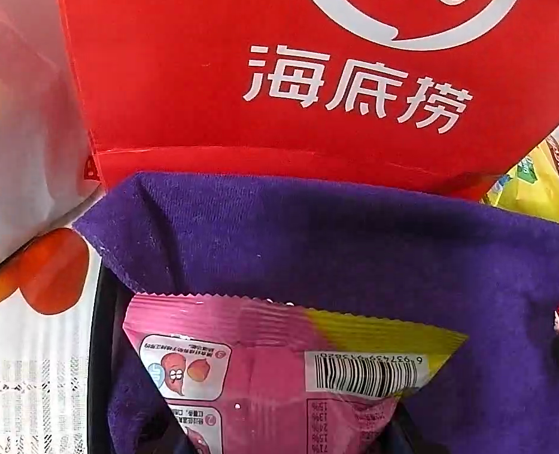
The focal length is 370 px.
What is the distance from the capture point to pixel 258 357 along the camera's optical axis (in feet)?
0.311

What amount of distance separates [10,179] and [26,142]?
0.018 m

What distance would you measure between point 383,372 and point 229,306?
0.049m

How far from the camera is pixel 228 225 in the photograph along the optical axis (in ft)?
0.580

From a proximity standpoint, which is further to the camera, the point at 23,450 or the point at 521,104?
the point at 521,104

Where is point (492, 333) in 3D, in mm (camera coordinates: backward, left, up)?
(-182, -125, -56)

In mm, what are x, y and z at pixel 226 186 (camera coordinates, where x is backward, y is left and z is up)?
(-167, 24, 19)

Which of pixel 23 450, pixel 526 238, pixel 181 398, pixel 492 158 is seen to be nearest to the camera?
pixel 181 398

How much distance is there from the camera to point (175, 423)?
0.297 ft

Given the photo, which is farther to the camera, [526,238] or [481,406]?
[526,238]

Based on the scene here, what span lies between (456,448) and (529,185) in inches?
7.29

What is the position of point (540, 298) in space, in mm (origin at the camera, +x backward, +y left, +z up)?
(-205, -180, -39)

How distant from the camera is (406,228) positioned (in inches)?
7.72

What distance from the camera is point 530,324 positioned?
0.192m

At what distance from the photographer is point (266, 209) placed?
17.7 centimetres

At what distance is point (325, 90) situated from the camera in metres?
0.141

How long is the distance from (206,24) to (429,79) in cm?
8.7

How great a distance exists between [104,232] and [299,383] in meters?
0.099

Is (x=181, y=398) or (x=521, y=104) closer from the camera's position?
(x=181, y=398)

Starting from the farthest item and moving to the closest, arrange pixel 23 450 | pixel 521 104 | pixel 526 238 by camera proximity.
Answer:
pixel 526 238 > pixel 521 104 > pixel 23 450

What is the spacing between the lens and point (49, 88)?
15.1 cm

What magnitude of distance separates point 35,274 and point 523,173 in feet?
1.008

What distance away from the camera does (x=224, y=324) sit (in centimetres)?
10.0
